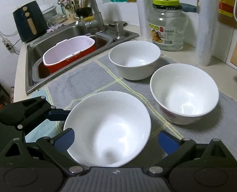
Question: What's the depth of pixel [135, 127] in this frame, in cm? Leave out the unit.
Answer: 18.3

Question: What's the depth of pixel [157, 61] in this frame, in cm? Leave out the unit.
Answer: 24.1

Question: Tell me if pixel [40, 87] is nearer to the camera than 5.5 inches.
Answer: No

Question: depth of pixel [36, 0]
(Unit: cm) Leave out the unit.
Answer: 111.4

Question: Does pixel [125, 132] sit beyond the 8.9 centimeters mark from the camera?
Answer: Yes

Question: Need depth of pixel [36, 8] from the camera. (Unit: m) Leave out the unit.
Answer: 0.707

